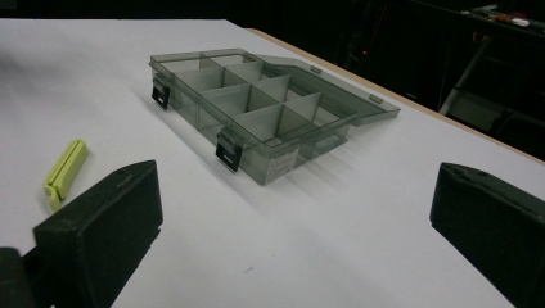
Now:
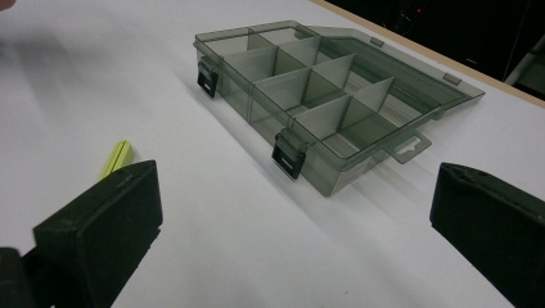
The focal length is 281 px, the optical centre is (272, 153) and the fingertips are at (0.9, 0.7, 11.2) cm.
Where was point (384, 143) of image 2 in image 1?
[308, 139]
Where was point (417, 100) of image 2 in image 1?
[339, 110]
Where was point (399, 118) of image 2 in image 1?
[323, 123]
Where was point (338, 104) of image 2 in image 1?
[273, 110]
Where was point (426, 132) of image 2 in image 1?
[350, 137]
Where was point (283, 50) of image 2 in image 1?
[229, 70]
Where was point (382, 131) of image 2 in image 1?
[306, 130]
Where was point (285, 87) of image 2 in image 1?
[230, 99]
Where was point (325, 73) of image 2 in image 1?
[265, 89]
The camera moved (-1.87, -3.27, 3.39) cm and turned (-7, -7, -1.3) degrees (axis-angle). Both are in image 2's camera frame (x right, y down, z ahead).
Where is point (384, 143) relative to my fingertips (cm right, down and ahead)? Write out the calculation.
Match in image 1: (308, 139)
Lens distortion: small
With the camera's turn undone = (308, 139) rotated by (7, 7, 1.3) degrees = (345, 105)
Disparity in x = 345 - 384 = -39 px
Pixels from centre = 345 - 272 = 73 px
Depth = (focal length × move right - pixels from centre × move ahead) / disparity = (281 × (-1.87) - 73 × 3.39) / (-39) = (-525.47 - 247.47) / (-39) = -772.94 / (-39) = 19.8 cm
Right of the camera = (x - centre x) × depth / focal length = (384 - 272) × 19.8 / 281 = 7.9 cm
Down from the camera = (y - centre y) × depth / focal length = (143 - 153) × 19.8 / 281 = -0.7 cm
Offset = (right, down, depth) - fingertips = (7.9, -0.7, 19.8) - (0.9, 0.7, 11.2) = (7.0, -1.4, 8.6) cm
Between the fingers? no
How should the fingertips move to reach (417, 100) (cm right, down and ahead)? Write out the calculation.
Match in image 1: (339, 110)
Lens distortion: small
With the camera's turn undone = (339, 110) rotated by (7, 7, 1.3) degrees = (380, 74)
Disparity in x = 380 - 417 = -37 px
Pixels from centre = 380 - 272 = 108 px
Depth = (focal length × move right - pixels from centre × move ahead) / disparity = (281 × (-1.87) - 108 × 3.39) / (-37) = (-525.47 - 366.12) / (-37) = -891.59 / (-37) = 24.1 cm
Right of the camera ≈ 12.6 cm
Down from the camera ≈ -4.6 cm
Offset = (right, down, depth) - fingertips = (12.6, -4.6, 24.1) - (0.9, 0.7, 11.2) = (11.7, -5.3, 12.9) cm
Between the fingers? no
